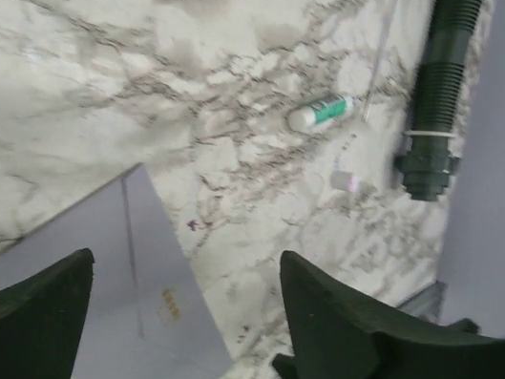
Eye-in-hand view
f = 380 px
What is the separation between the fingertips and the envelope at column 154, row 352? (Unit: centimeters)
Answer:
17.0 centimeters
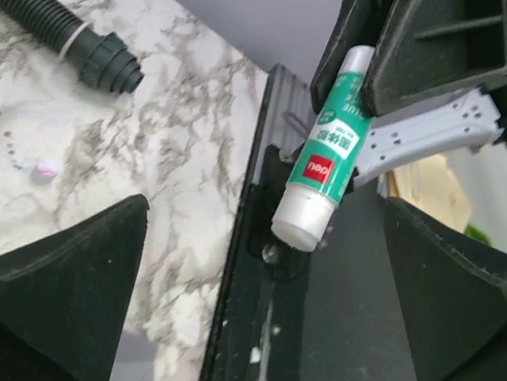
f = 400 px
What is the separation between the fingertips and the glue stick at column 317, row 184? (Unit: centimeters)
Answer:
2.6 centimeters
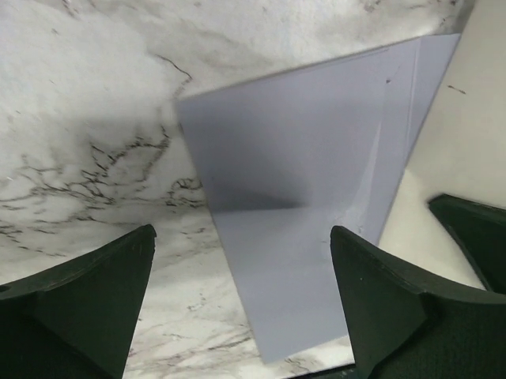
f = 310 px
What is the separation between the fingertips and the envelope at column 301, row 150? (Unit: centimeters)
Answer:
4.9 centimeters
